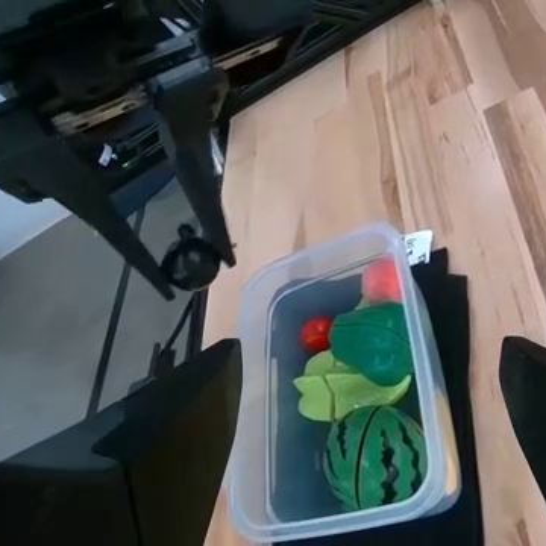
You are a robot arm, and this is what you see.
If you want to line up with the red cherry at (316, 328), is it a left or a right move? left
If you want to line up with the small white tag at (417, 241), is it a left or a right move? right
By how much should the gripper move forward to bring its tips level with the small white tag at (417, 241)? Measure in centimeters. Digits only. 27.6
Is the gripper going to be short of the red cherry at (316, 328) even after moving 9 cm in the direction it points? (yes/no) Yes.
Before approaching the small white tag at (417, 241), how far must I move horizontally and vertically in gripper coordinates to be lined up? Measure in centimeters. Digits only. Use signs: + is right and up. 5.6, -5.7
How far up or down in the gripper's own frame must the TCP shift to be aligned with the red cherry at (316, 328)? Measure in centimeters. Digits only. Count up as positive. -10.4
